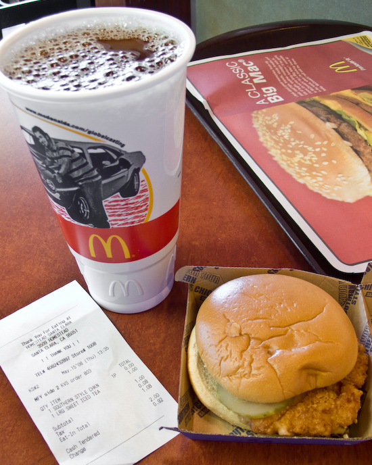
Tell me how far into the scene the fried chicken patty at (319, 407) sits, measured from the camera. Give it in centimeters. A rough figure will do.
Around 33 centimeters.

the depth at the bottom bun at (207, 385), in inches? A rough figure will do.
Depth: 14 inches.

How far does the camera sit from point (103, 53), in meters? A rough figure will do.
Its depth is about 0.34 meters.

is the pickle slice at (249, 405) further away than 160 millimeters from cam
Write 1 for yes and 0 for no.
1

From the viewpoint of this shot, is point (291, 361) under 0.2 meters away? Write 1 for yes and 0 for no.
0

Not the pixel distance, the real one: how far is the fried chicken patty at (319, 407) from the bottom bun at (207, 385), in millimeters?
About 69 millimeters apart.

